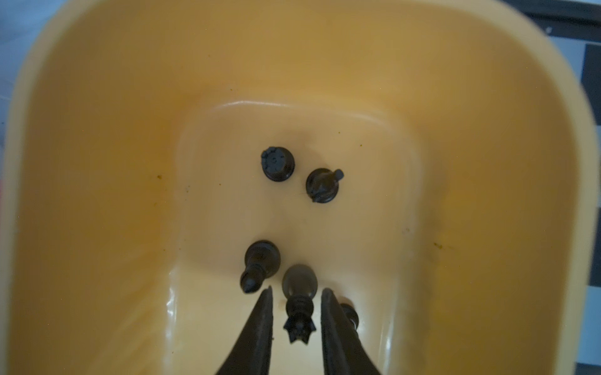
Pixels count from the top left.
**Would cropping away the left half of the photo leave the part of the yellow tray at pixel (98,162) in it?
A) yes
B) no**
B

**Is the yellow tray at pixel (98,162)'s pixel x-coordinate greater than half the image width?
A) no
B) yes**
A

